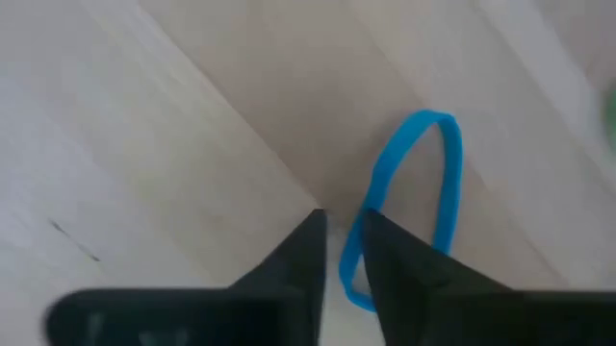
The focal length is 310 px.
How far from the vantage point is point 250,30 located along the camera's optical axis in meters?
0.086

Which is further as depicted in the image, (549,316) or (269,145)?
(269,145)

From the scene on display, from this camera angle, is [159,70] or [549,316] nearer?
[549,316]

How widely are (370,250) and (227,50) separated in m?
0.070

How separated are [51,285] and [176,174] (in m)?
0.057

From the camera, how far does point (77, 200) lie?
0.094 meters

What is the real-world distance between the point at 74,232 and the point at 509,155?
0.443 feet

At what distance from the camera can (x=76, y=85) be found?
8.8cm

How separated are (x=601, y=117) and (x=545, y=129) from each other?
1.7 centimetres

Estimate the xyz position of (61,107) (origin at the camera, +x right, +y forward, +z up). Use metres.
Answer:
(-0.071, 0.089, 0.019)

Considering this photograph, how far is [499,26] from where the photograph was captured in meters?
0.087

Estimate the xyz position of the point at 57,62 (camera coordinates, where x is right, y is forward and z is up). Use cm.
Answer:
(-7.0, 8.6, 3.0)

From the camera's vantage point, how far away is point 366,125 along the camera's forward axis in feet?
0.300

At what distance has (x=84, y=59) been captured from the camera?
3.40 inches

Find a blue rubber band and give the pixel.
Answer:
(412, 196)

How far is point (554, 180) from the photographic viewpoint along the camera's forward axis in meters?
0.094

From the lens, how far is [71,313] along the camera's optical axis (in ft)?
0.111
